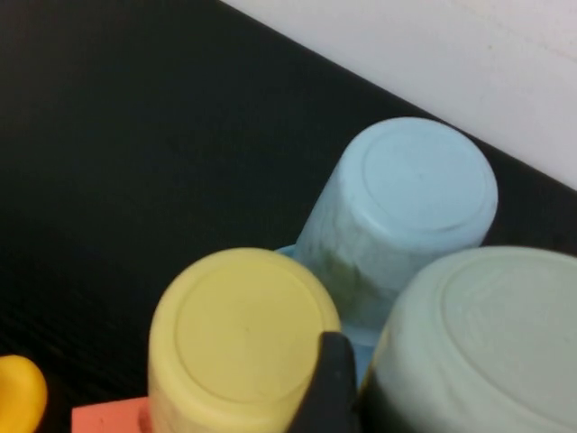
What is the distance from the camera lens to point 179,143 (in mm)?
394

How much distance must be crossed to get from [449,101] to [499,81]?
44 millimetres

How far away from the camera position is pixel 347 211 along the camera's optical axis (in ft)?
0.661

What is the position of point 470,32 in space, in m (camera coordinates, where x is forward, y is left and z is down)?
(0.377, -0.129, -0.131)

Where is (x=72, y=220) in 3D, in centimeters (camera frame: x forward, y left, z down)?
(35.2, 13.4, -0.1)

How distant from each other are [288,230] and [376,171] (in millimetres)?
170

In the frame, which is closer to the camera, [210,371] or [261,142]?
[210,371]

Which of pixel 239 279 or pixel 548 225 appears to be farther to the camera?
pixel 548 225

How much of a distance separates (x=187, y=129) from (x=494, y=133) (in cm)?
23.7

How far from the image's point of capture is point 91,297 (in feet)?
1.071

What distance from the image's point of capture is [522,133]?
0.416 metres

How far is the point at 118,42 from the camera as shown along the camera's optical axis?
432 mm

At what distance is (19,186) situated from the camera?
0.358 metres

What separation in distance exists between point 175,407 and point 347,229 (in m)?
0.088

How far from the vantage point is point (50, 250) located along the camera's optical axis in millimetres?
339

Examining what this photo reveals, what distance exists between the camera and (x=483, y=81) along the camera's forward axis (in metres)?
0.402

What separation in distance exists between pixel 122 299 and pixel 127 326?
18 mm

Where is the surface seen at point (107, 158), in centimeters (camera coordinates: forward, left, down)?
(37.9, 12.0, -4.5)

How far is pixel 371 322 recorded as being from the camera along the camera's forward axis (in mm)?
224

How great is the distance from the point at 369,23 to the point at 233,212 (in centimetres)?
18.0

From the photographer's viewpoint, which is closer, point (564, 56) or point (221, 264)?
point (221, 264)
